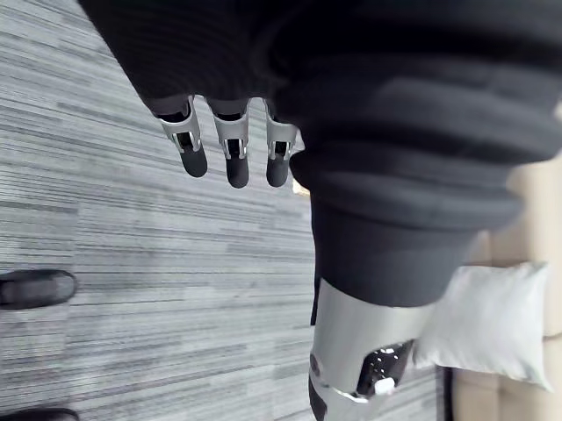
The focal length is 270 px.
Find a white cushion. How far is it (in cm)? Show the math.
Location: (487, 319)
Edges: (483, 371), (501, 268)
Size in the image = sqrt((501 - 483)^2 + (371 - 268)^2) = 105 px
Actual size: about 37.4 cm
Distance = focal length * actual size / size in the image = 270 * 37.4 / 105 = 96.2 cm
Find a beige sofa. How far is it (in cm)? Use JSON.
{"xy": [537, 219], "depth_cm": 98.3}
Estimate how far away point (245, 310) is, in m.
0.675
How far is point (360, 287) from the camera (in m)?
0.063
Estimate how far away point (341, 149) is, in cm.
5.7
